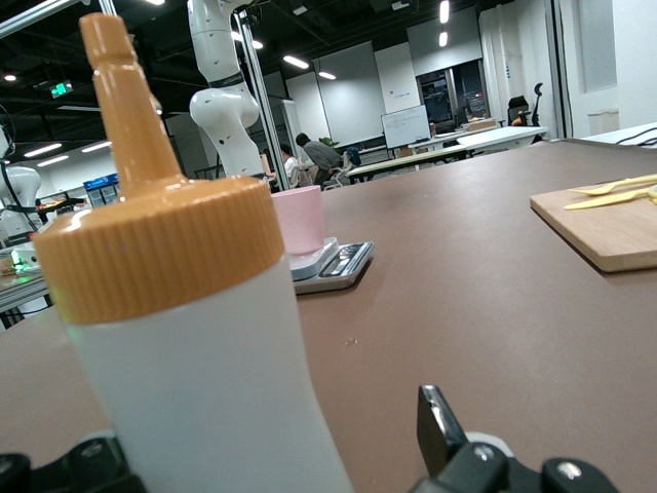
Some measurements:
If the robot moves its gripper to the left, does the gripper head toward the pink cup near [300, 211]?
yes

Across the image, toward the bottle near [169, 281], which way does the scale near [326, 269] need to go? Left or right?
left

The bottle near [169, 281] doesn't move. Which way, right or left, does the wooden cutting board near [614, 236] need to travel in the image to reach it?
left

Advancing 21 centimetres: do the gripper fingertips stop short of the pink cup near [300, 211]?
yes

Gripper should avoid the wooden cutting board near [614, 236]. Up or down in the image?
down

